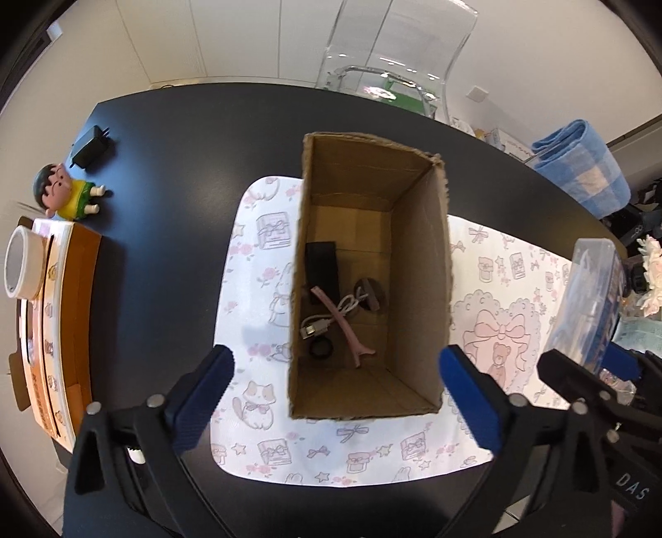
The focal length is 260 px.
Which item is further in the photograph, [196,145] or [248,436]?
[196,145]

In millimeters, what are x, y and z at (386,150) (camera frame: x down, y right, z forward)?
(-92, 37, 172)

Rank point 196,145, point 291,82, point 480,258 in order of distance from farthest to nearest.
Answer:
point 291,82
point 480,258
point 196,145

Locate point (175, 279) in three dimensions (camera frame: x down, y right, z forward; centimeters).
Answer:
(0.7, -18.8, 25.5)

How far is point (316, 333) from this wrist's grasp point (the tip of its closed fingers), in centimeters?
13.3

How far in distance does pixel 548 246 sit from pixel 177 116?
26.91 inches

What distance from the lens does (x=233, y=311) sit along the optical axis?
26.2cm

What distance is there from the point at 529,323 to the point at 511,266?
106 millimetres

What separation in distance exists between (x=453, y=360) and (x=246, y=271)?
0.23 m

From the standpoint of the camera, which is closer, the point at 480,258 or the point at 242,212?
the point at 242,212

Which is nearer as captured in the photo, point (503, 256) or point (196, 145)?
point (196, 145)

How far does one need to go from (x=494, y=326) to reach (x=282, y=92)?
0.47 metres

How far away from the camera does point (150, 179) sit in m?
0.26

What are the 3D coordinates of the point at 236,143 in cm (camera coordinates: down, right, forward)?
(-17.2, -13.2, 28.7)

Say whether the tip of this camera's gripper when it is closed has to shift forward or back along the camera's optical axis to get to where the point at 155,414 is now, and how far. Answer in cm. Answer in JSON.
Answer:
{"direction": "back", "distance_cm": 7.2}

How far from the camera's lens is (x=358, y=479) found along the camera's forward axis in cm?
26.0

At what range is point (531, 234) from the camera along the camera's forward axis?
1.161 ft

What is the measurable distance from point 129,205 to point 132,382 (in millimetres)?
235

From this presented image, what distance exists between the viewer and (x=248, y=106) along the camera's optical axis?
29.6 cm

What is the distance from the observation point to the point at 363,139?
0.533 ft

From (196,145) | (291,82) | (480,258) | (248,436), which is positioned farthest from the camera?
(291,82)

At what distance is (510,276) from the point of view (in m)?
0.33

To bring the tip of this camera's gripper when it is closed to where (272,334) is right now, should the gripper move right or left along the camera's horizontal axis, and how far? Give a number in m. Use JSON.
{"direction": "left", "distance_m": 0.070}

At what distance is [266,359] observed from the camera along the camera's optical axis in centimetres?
26.3

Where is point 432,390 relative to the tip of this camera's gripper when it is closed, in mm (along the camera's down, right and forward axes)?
(50, 70, 31)

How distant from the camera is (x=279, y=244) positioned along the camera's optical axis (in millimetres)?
279

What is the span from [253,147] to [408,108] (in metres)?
0.94
